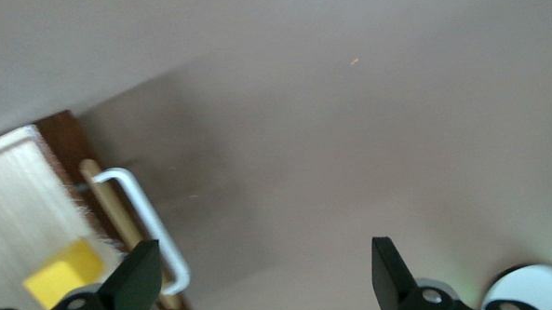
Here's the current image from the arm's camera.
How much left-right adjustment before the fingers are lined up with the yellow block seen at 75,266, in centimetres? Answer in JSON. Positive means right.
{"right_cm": -21.9}
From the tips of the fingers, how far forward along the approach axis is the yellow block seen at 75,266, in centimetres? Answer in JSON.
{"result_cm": 21.2}
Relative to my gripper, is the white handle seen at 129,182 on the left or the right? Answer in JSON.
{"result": "left"}
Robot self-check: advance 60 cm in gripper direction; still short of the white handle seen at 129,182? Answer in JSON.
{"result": false}
